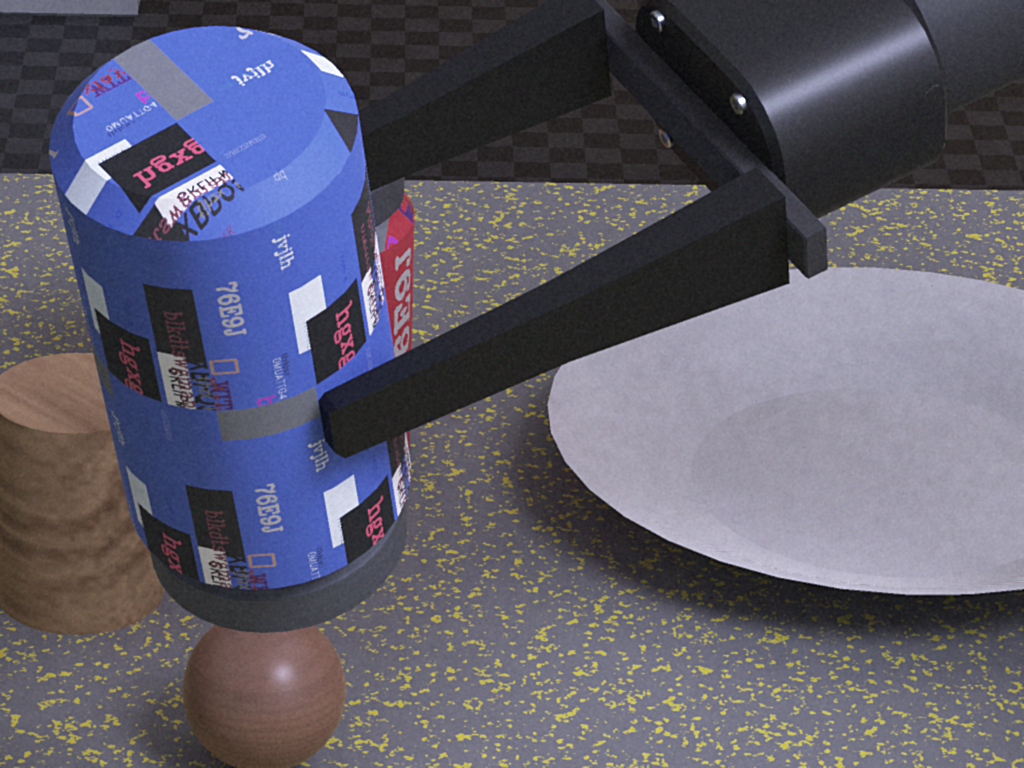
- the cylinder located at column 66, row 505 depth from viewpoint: 112 cm
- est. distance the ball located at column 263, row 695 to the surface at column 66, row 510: 10 cm
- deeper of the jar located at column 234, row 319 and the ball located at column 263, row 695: The ball
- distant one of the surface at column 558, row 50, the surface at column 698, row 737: The surface at column 698, row 737
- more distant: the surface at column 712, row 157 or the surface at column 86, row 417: The surface at column 86, row 417
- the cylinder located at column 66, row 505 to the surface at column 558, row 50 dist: 24 cm
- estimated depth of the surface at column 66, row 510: 112 cm
